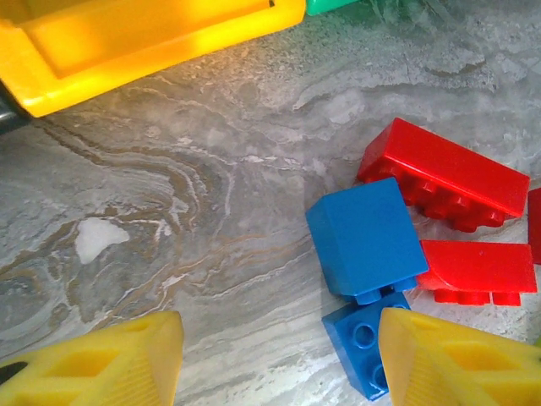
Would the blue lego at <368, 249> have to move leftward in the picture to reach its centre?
yes
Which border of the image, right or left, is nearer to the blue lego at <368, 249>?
right
